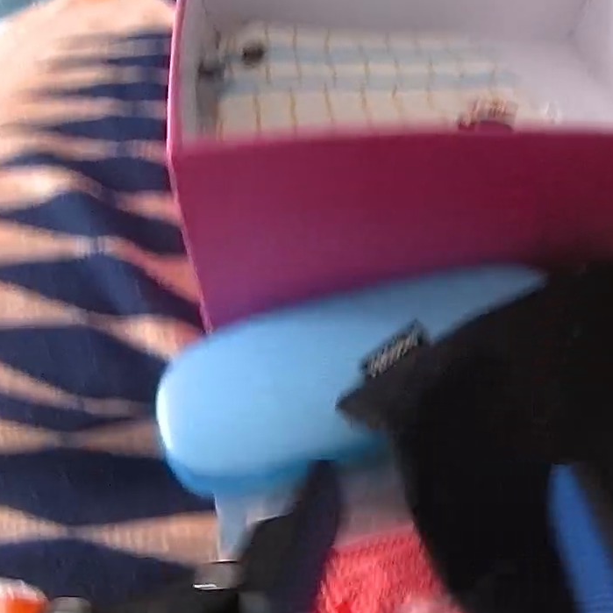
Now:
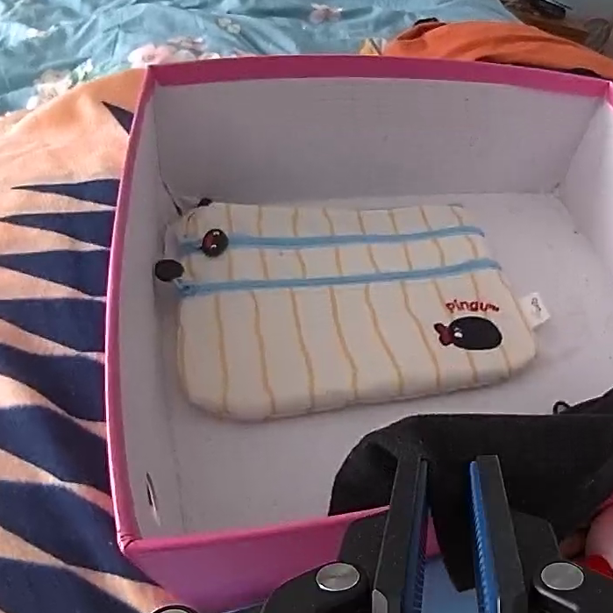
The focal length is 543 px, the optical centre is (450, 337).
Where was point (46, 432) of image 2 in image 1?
[84, 211]
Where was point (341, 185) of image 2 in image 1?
[369, 22]
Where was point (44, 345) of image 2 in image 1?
[86, 151]
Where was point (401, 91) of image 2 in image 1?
out of view
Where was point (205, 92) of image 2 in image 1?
out of view
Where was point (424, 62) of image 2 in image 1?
out of view
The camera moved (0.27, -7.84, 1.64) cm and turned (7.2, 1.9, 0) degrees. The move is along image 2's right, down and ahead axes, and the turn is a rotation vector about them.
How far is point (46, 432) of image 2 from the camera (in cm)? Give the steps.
In image 1: (84, 211)
Lens distortion: too large to triangulate
Depth ≈ 19.6 cm
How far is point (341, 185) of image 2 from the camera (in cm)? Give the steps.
In image 1: (369, 22)
Lens distortion: too large to triangulate
Depth ≈ 33.3 cm
